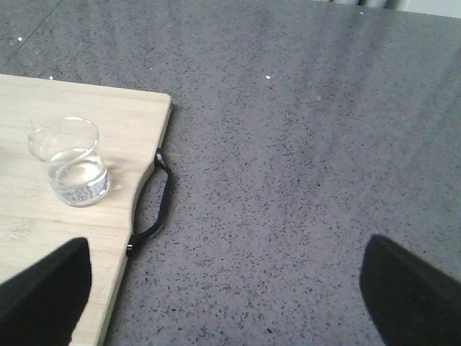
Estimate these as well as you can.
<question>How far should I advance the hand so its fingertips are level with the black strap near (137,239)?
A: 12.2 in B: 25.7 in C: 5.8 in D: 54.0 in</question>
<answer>C</answer>
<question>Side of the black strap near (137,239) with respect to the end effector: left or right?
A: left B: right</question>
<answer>A</answer>
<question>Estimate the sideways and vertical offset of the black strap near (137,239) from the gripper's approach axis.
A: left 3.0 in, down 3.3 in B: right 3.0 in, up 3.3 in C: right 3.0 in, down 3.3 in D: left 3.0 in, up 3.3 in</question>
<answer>A</answer>
